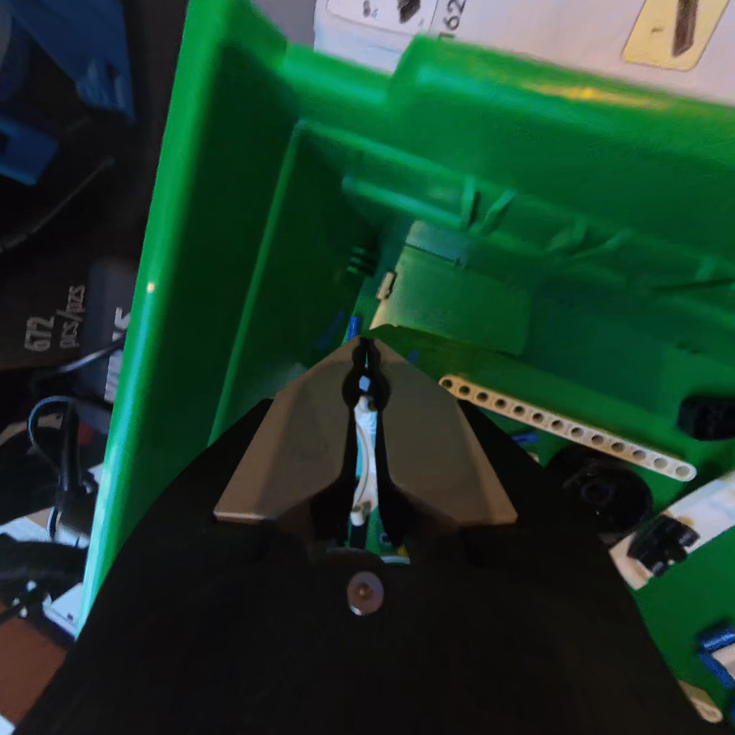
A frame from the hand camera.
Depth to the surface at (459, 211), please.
0.082m
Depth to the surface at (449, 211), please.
0.085m
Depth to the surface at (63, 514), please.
0.124m
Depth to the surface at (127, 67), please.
0.130m
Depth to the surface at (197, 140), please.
0.055m
